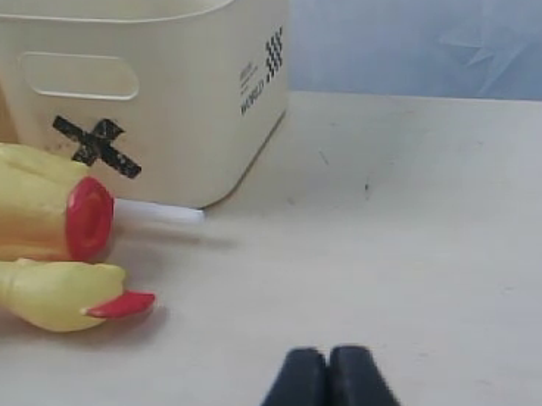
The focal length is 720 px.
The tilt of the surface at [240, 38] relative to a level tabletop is 84 degrees.
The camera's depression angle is 31 degrees.
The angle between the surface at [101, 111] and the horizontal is 84 degrees.
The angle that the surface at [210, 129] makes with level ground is 84 degrees.
